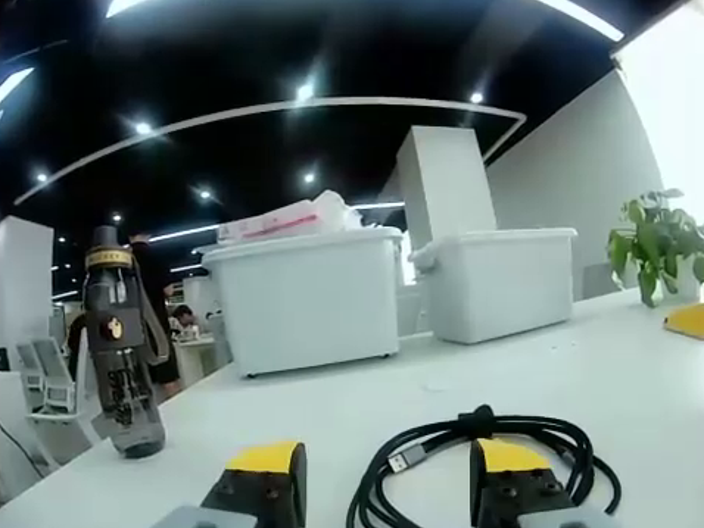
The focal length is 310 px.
the spot at pixel (485, 115) range from camera: 308.9 cm
the spot at pixel (393, 314) range from camera: 64.6 cm
the spot at pixel (248, 384) range from camera: 54.8 cm
the spot at pixel (283, 297) range from camera: 61.3 cm
the spot at pixel (251, 408) range from camera: 39.2 cm
the spot at pixel (202, 206) range from camera: 441.9 cm
the spot at pixel (329, 127) depth: 330.5 cm
